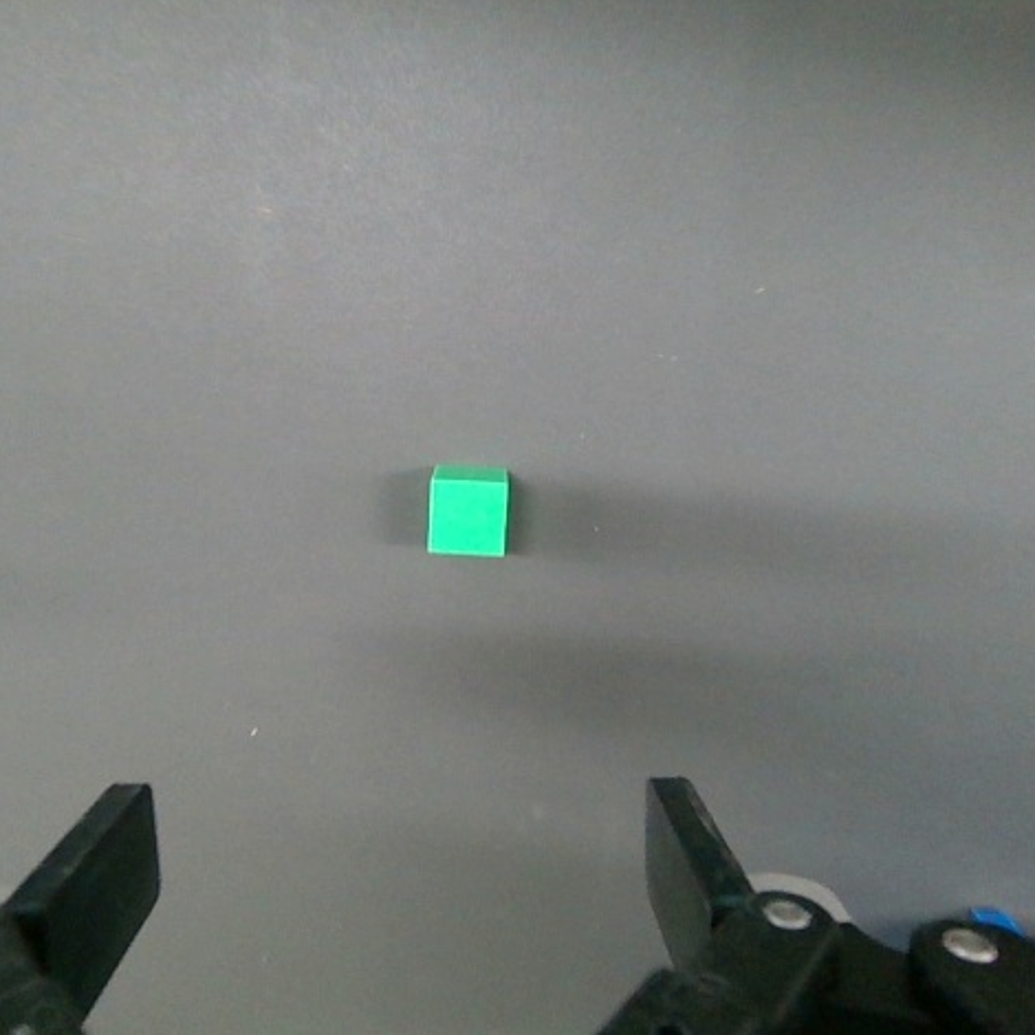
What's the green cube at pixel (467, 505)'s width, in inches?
1.4 in, roughly.
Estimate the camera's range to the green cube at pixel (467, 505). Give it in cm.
Around 39.2 cm.
